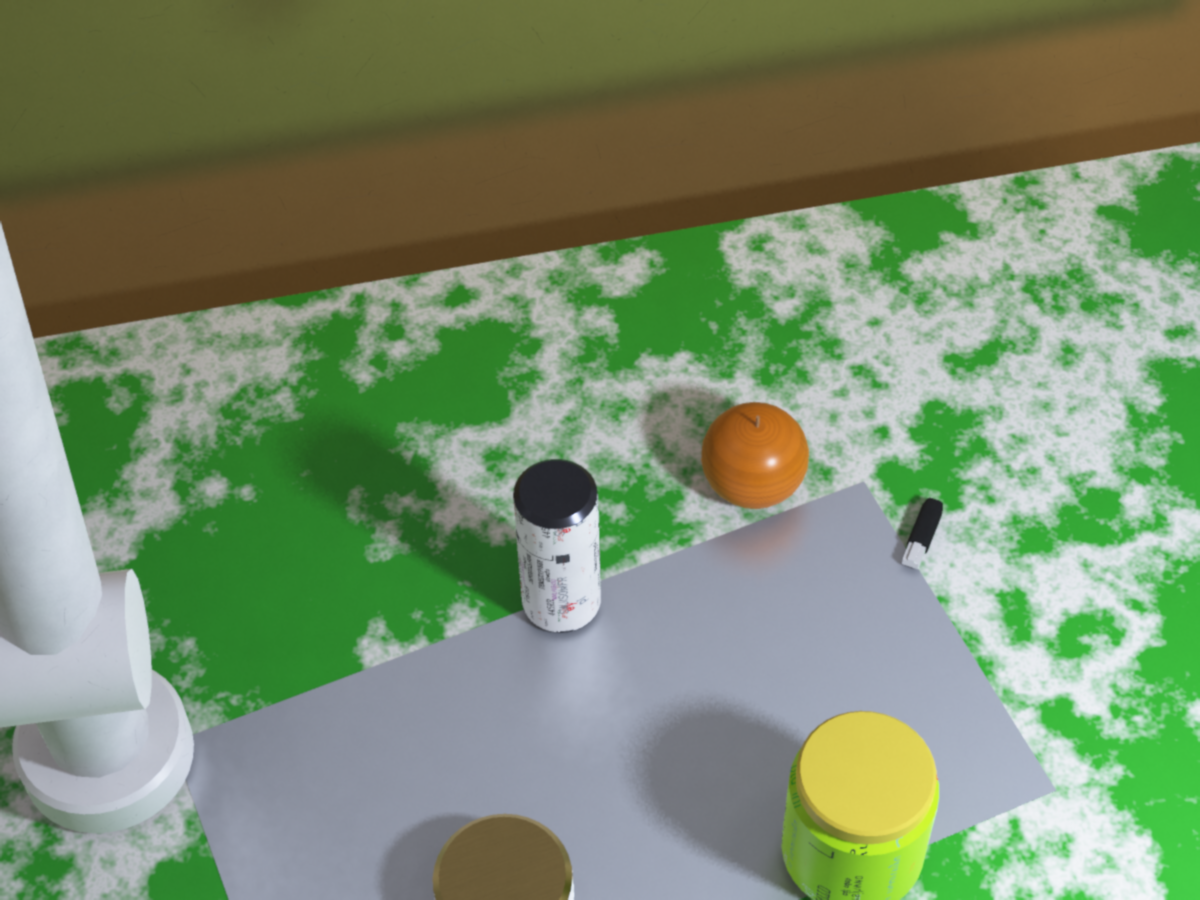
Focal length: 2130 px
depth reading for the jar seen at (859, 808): 1.23 m.
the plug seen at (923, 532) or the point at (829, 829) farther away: The plug seen at (923, 532).
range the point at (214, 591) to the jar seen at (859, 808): 0.48 m.
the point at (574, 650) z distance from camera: 1.42 m.
